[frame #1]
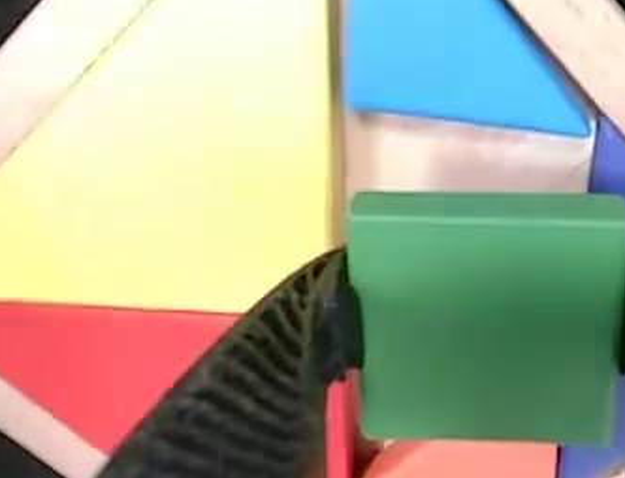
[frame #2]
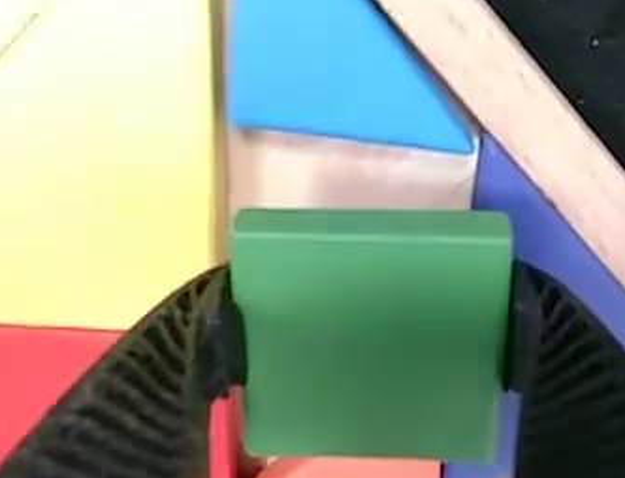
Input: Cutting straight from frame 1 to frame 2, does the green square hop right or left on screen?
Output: left
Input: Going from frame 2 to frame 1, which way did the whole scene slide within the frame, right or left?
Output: right
